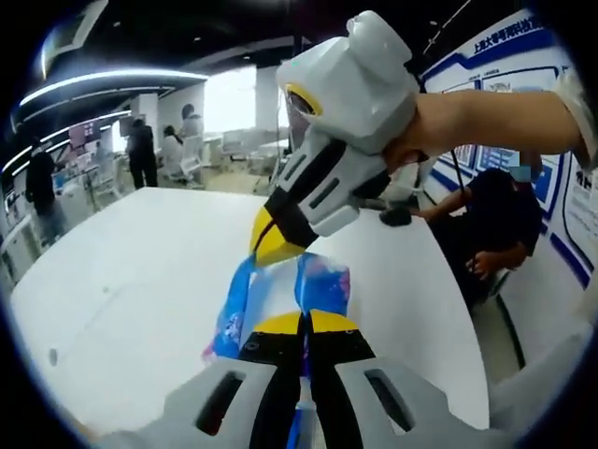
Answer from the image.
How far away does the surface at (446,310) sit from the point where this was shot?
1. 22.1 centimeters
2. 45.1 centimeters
1
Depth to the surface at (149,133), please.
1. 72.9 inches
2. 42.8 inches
1
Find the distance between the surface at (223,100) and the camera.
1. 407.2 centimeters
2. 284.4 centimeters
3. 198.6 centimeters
1
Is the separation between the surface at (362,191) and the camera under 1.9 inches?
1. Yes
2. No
2
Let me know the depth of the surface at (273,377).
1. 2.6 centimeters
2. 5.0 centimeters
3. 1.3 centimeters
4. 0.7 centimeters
2
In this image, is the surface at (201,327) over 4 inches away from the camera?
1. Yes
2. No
1
